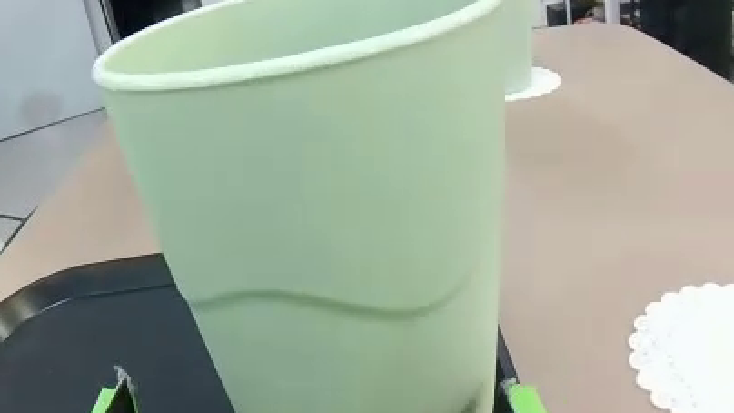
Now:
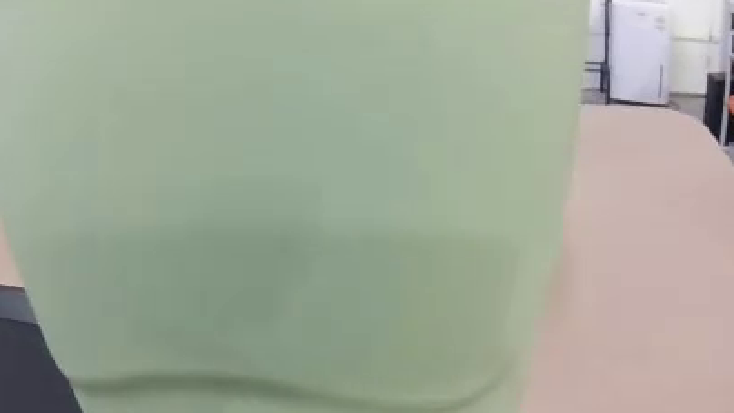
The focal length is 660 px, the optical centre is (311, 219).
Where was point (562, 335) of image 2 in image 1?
[660, 172]
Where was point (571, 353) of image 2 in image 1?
[676, 181]
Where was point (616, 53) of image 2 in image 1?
hidden
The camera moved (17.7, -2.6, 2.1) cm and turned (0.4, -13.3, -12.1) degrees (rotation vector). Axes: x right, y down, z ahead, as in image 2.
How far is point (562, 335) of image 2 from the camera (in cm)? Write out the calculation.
Match in image 1: (660, 172)
Lens distortion: too large to triangulate
Depth ≈ 28.5 cm
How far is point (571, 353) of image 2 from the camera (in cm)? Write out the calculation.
Match in image 1: (676, 181)
Lens distortion: too large to triangulate
Depth ≈ 27.3 cm
